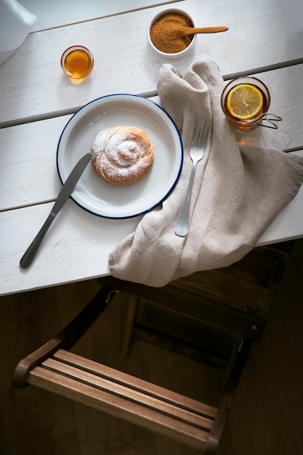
**Question:** Tell me the distance from the camera to the sugar-dusted bun.
a) 2.2 feet
b) 3.9 feet
c) 1.3 feet
**Answer:** b

**Question:** distance camera the metal fork
a) 2.5 feet
b) 1.5 feet
c) 4.0 feet
**Answer:** c

**Question:** distance camera the white ceramic bowl
a) 4.1 feet
b) 7.2 feet
**Answer:** a

**Question:** Distance of the surface at (81, 43) from the lens?
a) 2.7 feet
b) 1.1 feet
c) 4.2 feet
d) 1.7 feet
**Answer:** c

**Question:** Need depth of the surface at (46, 131) from the camera.
a) 6.2 feet
b) 2.7 feet
c) 4.1 feet
d) 1.8 feet
**Answer:** c

**Question:** How far off is the metal fork at (195, 158) from the sugar-dusted bun at (122, 155)?
a) 0.6 feet
b) 0.4 feet
**Answer:** b

